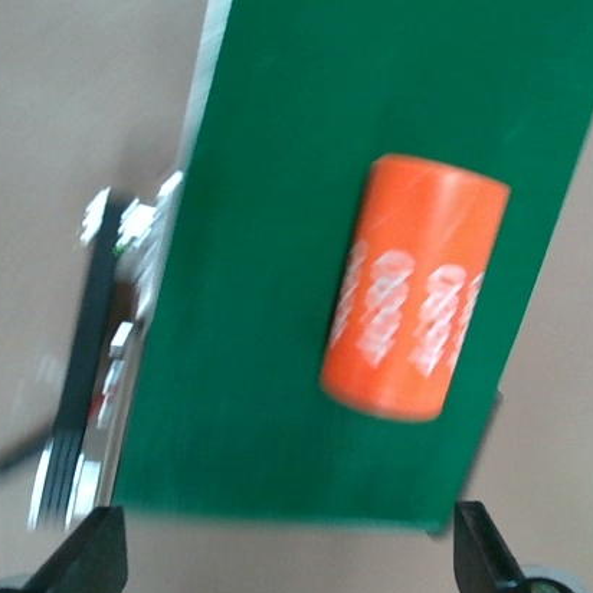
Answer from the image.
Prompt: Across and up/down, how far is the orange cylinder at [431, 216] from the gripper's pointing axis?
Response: 4.5 cm right / 9.0 cm up

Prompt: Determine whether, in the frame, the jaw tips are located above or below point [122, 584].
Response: above

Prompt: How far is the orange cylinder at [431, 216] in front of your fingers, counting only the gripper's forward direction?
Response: 3.4 cm

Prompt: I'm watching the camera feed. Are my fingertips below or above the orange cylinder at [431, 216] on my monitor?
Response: below

